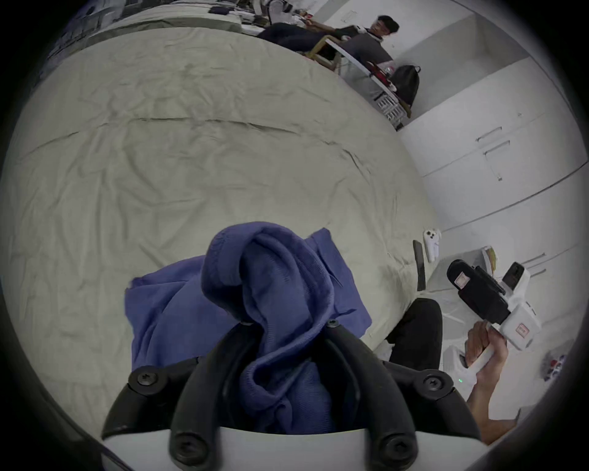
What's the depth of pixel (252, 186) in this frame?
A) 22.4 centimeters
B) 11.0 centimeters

A

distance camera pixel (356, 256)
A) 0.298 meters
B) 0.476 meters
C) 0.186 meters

A

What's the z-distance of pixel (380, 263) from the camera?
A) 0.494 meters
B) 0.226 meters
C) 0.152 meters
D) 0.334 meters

D

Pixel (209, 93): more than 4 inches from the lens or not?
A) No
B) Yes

B

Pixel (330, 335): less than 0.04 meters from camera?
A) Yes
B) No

B

